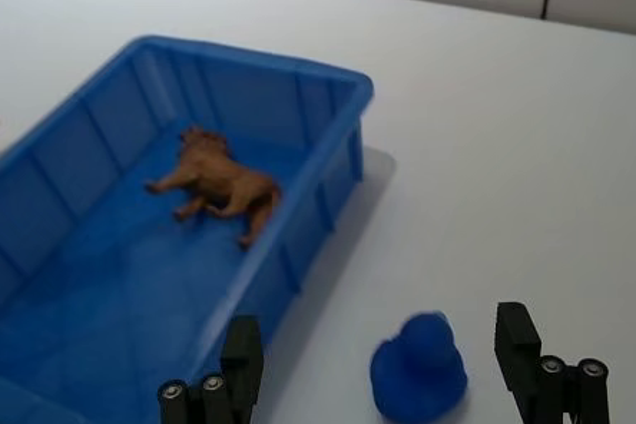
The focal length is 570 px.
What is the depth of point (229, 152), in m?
0.386
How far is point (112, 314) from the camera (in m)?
0.322
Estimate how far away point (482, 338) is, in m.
0.299
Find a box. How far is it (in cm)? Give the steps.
Position in the image: (93, 314)
Opposite edges: (2, 154), (284, 312)
Span in the image = sqrt((284 - 2)^2 + (312 - 154)^2) = 323 px
Actual span: about 18.3 cm
Distance = focal length * actual span / span in the image = 570 * 18.3 / 323 = 32.3 cm
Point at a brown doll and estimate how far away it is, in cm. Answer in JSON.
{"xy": [218, 179], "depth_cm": 35.4}
